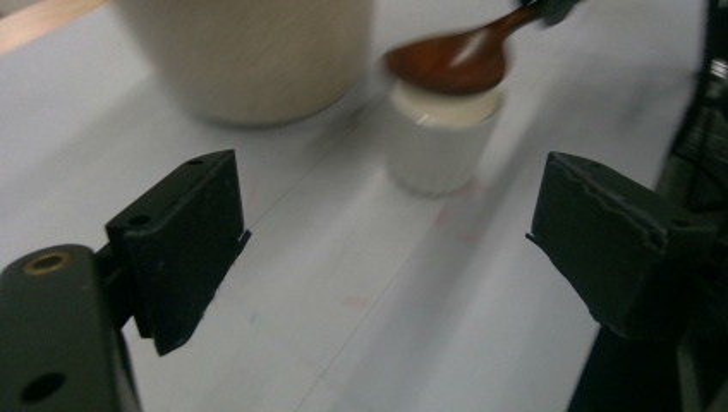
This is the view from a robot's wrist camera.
Input: Hey, can you tell me if the small white cup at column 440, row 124 is narrower than 2 cm? Write 1 for yes and 0 for no.
Output: 0
Input: Using the wrist camera's axes, express the position of the small white cup at column 440, row 124 relative to the brown wooden spoon at column 454, row 64 as left/right, up/down and forward/back distances. (Unit: centimeters)
Output: 1 left, 3 down, 0 forward
